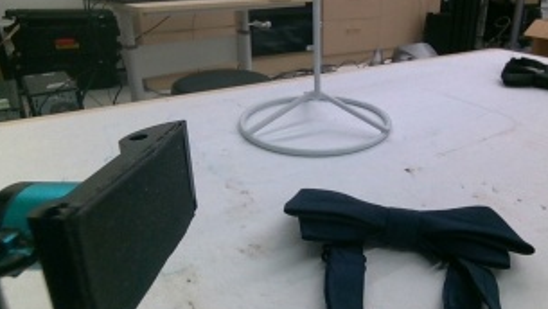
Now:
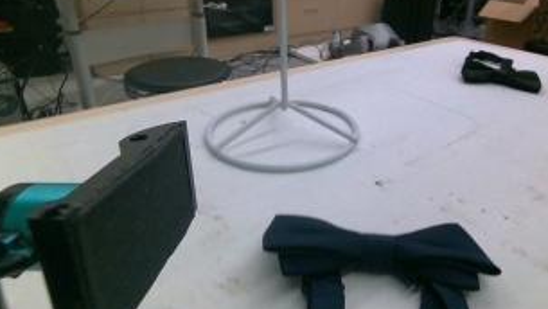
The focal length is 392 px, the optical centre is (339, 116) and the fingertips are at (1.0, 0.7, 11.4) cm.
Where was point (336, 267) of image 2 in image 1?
[358, 238]
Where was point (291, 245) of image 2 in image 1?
[314, 209]
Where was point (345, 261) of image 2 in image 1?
[368, 232]
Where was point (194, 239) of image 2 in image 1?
[220, 209]
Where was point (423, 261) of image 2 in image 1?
[449, 235]
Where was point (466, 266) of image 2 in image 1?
[496, 243]
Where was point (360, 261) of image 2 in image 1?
[383, 233]
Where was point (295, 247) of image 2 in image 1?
[317, 211]
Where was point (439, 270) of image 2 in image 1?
[467, 246]
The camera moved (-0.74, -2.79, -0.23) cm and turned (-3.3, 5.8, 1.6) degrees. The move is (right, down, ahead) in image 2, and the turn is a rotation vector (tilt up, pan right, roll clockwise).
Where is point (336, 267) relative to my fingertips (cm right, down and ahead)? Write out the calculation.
In image 1: (358, 238)
Lens distortion: small
Corrected for the turn = (358, 238) rotated by (3.3, -5.8, -1.6) degrees = (321, 214)
Parallax in y = 214 - 267 = -53 px
Pixels from centre = 214 - 116 = 98 px
Depth = (focal length × move down - pixels from centre × move ahead) / parallax = (392 × (-2.79) - 98 × (-0.23)) / (-53) = (-1093.68 - (-22.54)) / (-53) = -1071.14 / (-53) = 20.2 cm
Right of the camera = (x - centre x) × depth / focal length = (336 - 339) × 20.2 / 392 = -0.2 cm
Down from the camera = (y - centre y) × depth / focal length = (267 - 116) × 20.2 / 392 = 7.8 cm
Offset = (right, down, depth) - fingertips = (-0.2, 7.8, 20.2) - (1.0, 0.7, 11.4) = (-1.2, 7.1, 8.8) cm
Would closing now pinch that exact spot? no
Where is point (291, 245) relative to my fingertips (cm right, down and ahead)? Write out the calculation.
In image 1: (314, 209)
Lens distortion: small
Corrected for the turn = (314, 209) rotated by (3.3, -5.8, -1.6) degrees = (277, 188)
Parallax in y = 188 - 245 = -57 px
Pixels from centre = 188 - 116 = 72 px
Depth = (focal length × move down - pixels from centre × move ahead) / parallax = (392 × (-2.79) - 72 × (-0.23)) / (-57) = (-1093.68 - (-16.56)) / (-57) = -1077.12 / (-57) = 18.9 cm
Right of the camera = (x - centre x) × depth / focal length = (291 - 339) × 18.9 / 392 = -2.3 cm
Down from the camera = (y - centre y) × depth / focal length = (245 - 116) × 18.9 / 392 = 6.2 cm
Offset = (right, down, depth) - fingertips = (-2.3, 6.2, 18.9) - (1.0, 0.7, 11.4) = (-3.3, 5.5, 7.5) cm
Would closing now pinch that exact spot? no
